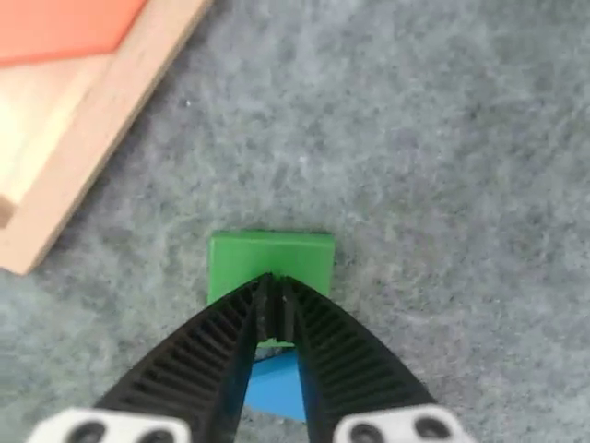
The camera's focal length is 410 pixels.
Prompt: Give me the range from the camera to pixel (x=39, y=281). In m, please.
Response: Approximately 0.120 meters

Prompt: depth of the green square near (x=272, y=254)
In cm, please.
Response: Approximately 12.0 centimeters

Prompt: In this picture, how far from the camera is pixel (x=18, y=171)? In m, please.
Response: Approximately 0.107 meters

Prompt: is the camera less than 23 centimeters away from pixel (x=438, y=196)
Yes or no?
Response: Yes

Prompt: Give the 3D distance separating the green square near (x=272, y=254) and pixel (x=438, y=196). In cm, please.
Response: Approximately 5.3 centimeters

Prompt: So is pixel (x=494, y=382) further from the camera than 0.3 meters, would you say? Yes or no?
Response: No

